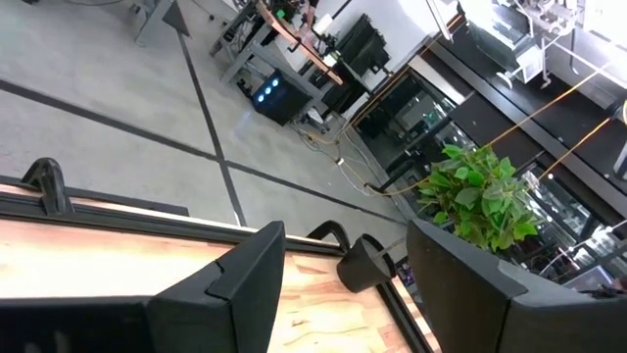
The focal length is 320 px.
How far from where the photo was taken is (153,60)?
258.5 cm

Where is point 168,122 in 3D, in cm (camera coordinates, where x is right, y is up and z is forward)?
(-101.1, 39.4, 216.3)

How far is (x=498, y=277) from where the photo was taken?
0.213ft

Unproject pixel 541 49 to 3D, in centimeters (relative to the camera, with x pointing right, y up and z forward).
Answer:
(285.1, 165.2, 398.4)

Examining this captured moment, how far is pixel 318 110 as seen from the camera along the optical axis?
15.136ft

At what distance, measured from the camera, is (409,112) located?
4.822 m

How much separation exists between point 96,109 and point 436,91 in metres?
4.311

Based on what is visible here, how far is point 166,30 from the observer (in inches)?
124.82

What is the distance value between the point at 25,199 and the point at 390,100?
502.2 cm

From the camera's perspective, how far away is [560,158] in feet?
13.310

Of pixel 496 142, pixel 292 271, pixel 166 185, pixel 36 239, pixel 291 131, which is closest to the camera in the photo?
pixel 36 239

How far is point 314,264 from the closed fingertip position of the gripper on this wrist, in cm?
59.8

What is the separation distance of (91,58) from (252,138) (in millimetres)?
1325

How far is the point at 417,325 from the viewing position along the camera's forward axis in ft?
2.688

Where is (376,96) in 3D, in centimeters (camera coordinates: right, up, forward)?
(94.1, 130.2, 497.5)

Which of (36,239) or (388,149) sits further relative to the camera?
(388,149)

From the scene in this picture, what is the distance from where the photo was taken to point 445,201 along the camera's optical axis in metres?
0.604

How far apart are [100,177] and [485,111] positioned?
15.090 ft

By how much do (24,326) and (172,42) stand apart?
3.637 meters

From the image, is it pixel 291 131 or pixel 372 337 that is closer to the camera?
pixel 372 337

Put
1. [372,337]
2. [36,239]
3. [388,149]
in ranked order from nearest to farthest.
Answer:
[36,239] < [372,337] < [388,149]

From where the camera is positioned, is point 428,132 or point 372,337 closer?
point 372,337

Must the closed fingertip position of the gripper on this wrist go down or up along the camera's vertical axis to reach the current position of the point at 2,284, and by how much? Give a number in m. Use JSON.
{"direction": "down", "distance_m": 0.075}

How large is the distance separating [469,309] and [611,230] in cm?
517.2

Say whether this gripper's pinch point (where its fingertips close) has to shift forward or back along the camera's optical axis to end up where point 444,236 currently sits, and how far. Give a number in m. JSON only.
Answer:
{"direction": "back", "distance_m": 0.021}

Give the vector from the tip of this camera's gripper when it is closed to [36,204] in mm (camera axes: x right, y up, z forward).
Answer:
(-307, -7, 223)

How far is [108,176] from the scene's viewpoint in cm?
150.3
